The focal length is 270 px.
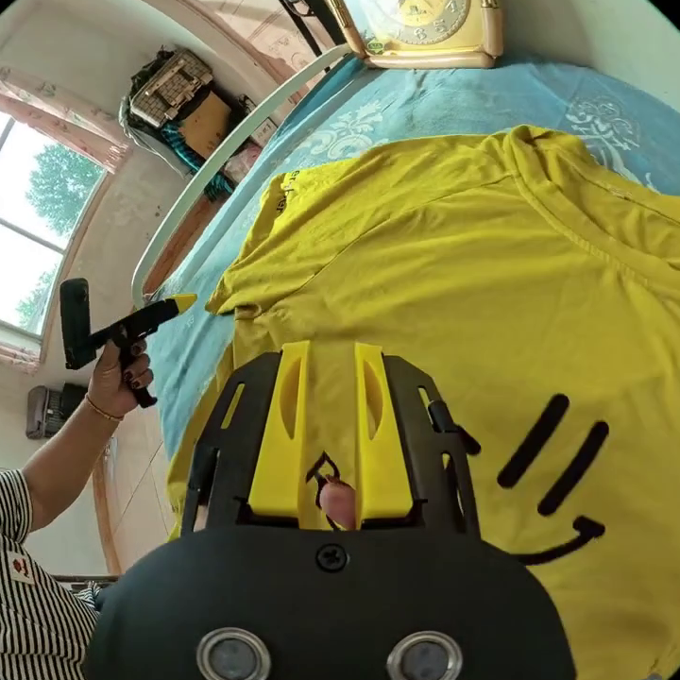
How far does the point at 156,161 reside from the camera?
67.88 inches

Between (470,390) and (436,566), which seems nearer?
(436,566)

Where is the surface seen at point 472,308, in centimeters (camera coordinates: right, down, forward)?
(10.2, -2.5, 19.1)

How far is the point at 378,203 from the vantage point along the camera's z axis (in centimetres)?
27.5

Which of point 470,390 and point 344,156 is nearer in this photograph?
point 470,390

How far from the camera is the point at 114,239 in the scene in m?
1.971

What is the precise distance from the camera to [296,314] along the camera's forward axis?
0.929 feet

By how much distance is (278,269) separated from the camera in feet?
1.049

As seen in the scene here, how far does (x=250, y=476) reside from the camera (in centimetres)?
6.3

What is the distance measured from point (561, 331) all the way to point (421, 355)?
10.8 centimetres

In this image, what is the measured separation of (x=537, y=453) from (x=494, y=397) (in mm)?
50

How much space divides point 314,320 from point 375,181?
186 mm

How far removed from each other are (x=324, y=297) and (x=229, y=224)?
1.153ft

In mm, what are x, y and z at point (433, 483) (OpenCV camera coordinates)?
(26, 38, 63)

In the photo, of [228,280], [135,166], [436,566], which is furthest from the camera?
[135,166]

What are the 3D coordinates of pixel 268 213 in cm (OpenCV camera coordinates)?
(-11.0, -19.9, 38.5)

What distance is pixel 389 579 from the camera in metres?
0.038

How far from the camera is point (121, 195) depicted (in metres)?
1.754

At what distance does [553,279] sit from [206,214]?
2.880 meters

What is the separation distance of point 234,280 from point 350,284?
19.3 centimetres

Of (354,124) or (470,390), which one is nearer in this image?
(470,390)

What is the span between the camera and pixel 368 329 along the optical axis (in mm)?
234

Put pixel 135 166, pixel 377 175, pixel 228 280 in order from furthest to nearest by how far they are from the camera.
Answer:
pixel 135 166 → pixel 228 280 → pixel 377 175
